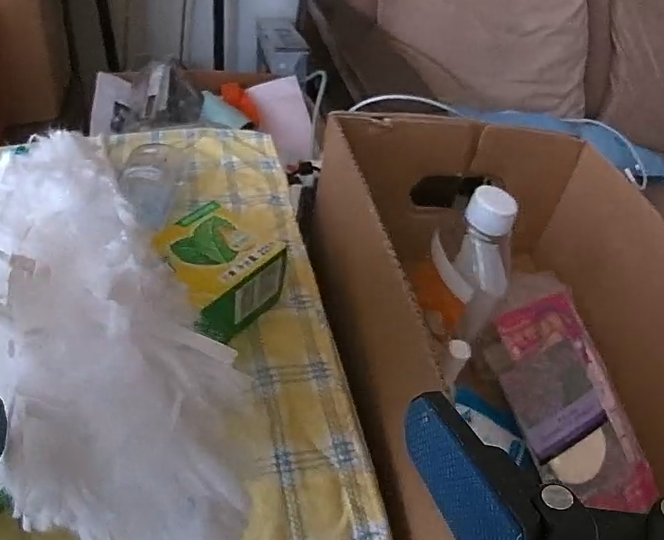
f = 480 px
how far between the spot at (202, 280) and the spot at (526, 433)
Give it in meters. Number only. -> 0.238
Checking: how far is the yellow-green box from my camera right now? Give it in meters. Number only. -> 0.226
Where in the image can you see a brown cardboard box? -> (610, 297)
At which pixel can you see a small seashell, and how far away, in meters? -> not visible
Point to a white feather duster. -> (93, 328)
